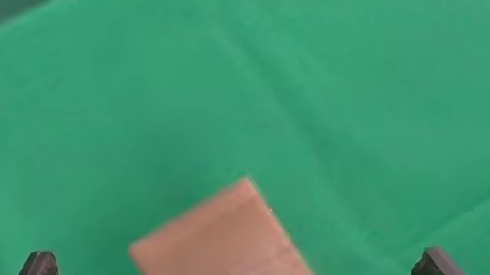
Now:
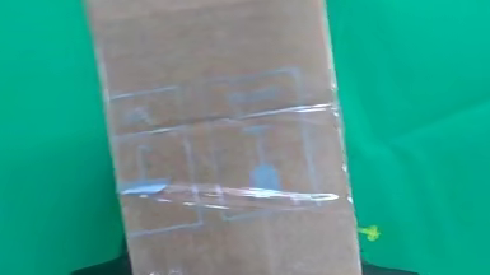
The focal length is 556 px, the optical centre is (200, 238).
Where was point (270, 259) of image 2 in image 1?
out of view
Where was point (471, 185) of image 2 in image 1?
out of view
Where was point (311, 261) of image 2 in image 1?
out of view
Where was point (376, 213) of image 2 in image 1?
out of view
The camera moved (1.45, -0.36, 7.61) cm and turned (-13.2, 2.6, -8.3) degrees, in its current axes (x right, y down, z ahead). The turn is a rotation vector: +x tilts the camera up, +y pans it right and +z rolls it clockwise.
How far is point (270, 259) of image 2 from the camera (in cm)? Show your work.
Same point in image 1: out of view, so can't triangulate
Depth ~ 12.9 cm
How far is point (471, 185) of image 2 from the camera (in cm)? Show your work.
Same point in image 1: out of view, so can't triangulate
Depth ~ 37.6 cm
